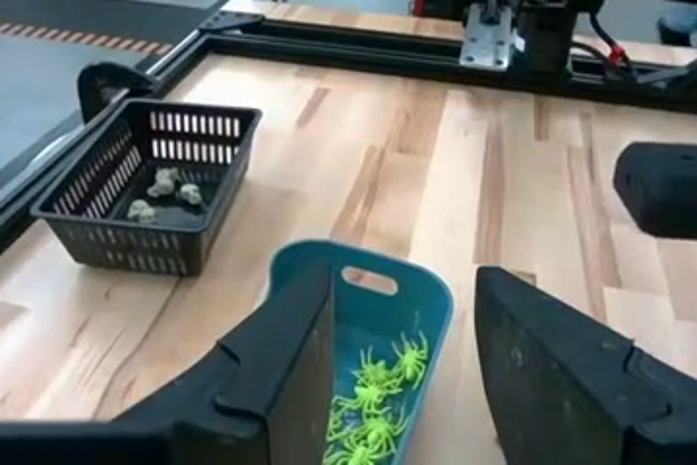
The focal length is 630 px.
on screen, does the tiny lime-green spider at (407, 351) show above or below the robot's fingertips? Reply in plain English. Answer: The tiny lime-green spider at (407, 351) appears below the robot's fingertips in the image.
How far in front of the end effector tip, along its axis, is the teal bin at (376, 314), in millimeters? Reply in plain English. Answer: In the pointing direction, the distance still to close between the jaws and the teal bin at (376, 314) is 217 millimeters.
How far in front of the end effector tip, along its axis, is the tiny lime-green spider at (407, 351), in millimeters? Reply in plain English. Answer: In the pointing direction, the distance still to close between the jaws and the tiny lime-green spider at (407, 351) is 200 millimeters.
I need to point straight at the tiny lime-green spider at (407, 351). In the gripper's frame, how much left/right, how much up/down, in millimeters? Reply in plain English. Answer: In the end effector's frame, pointing the fingers straight at the tiny lime-green spider at (407, 351) calls for a shift of 21 millimeters to the right and 151 millimeters down.
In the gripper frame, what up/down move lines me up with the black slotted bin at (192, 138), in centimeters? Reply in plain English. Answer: The gripper's vertical error to the black slotted bin at (192, 138), expressed in its own frame, is 8.3 centimeters down.
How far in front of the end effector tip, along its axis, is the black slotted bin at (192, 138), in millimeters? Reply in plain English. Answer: In the pointing direction, the distance still to close between the jaws and the black slotted bin at (192, 138) is 392 millimeters.
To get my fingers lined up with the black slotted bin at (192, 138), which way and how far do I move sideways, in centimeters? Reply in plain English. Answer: The side offset from the fingertips to the black slotted bin at (192, 138) works out to 13.9 centimeters to the left.
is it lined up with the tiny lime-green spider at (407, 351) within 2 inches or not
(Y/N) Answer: N.
